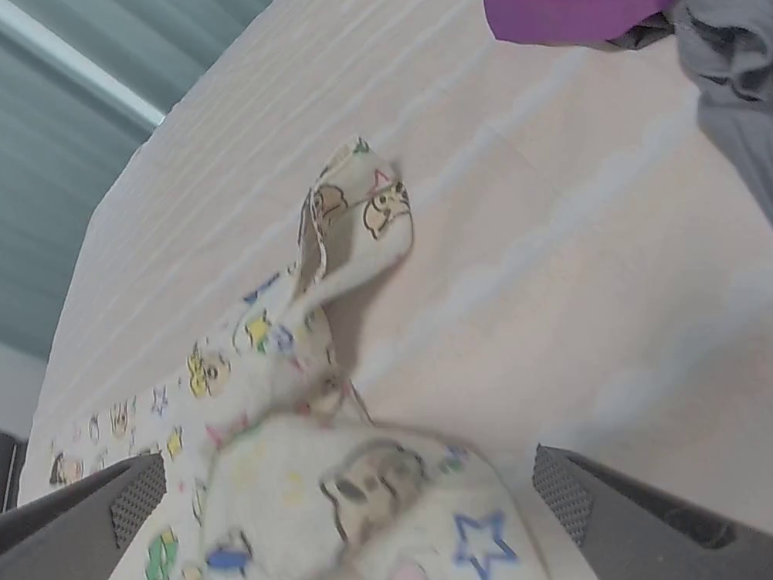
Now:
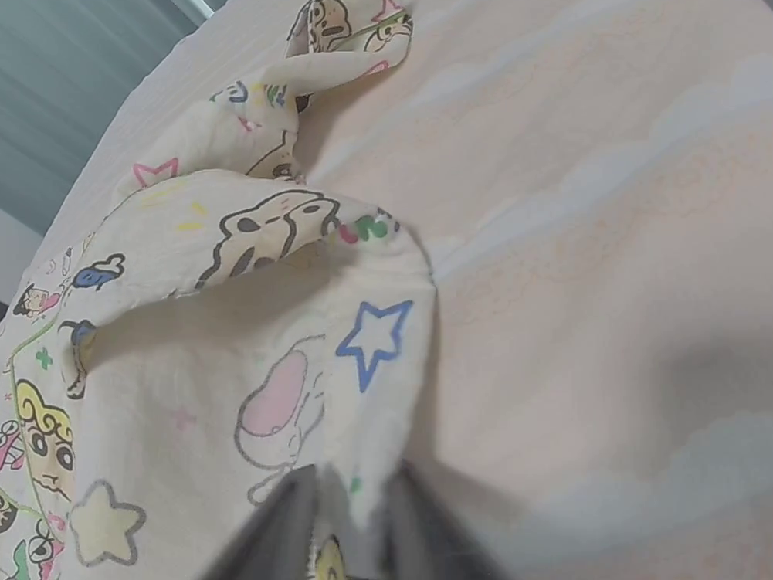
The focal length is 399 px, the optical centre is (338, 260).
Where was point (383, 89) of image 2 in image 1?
[400, 281]
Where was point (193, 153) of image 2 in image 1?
[258, 405]
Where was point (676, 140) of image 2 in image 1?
[675, 362]
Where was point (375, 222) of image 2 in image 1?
[452, 461]
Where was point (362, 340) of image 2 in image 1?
[471, 548]
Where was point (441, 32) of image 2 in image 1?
[441, 211]
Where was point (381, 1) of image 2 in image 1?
[373, 177]
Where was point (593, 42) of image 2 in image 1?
[594, 246]
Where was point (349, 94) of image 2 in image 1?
[369, 289]
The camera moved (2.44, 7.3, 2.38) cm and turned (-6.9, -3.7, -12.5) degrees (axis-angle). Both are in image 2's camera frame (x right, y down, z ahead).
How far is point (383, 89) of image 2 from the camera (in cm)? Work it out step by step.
Same point in image 1: (400, 281)
Lens distortion: too large to triangulate
Depth by eye ≈ 16.9 cm
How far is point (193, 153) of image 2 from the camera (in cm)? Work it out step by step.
Same point in image 1: (258, 405)
Lens distortion: too large to triangulate
Depth by eye ≈ 14.5 cm
